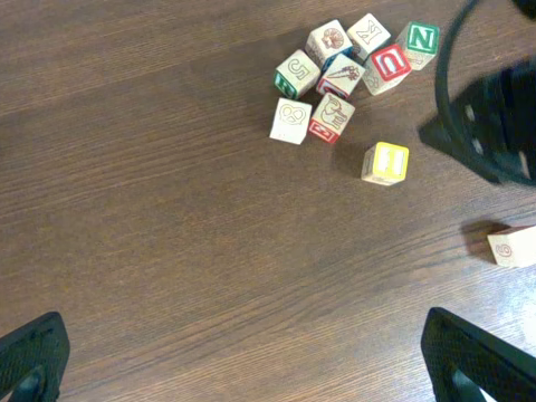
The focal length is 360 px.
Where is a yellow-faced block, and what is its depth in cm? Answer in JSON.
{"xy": [386, 156], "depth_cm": 32.2}
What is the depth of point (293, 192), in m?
0.347
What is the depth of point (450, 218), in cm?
34.9
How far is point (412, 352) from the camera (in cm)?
33.0
